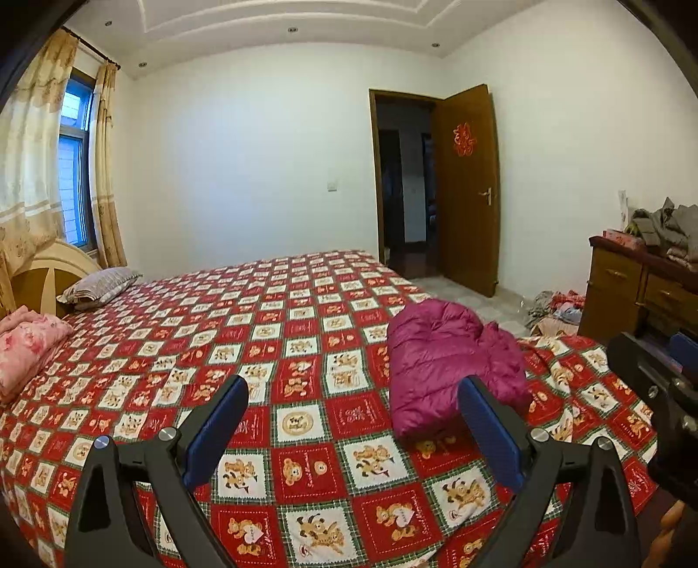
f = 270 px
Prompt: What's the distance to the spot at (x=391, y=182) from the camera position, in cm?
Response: 406.8 centimetres

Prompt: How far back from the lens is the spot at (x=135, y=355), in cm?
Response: 59.0 centimetres

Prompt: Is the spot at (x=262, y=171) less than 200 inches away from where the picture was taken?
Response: yes

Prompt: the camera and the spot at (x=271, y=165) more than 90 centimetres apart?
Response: yes

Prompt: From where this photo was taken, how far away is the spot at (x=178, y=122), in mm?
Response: 1687 millimetres

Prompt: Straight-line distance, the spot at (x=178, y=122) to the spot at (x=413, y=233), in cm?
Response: 389.5 centimetres

